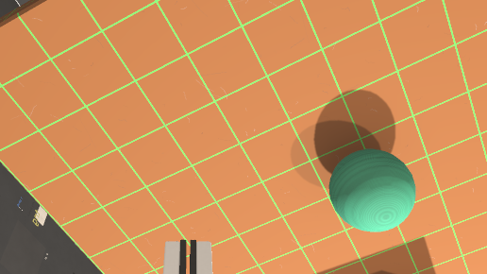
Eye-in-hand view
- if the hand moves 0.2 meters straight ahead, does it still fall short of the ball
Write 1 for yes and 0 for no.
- 0
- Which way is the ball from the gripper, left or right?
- Right
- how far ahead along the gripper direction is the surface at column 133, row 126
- ~0.206 meters
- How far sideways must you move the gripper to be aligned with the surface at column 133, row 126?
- 0.041 meters to the left
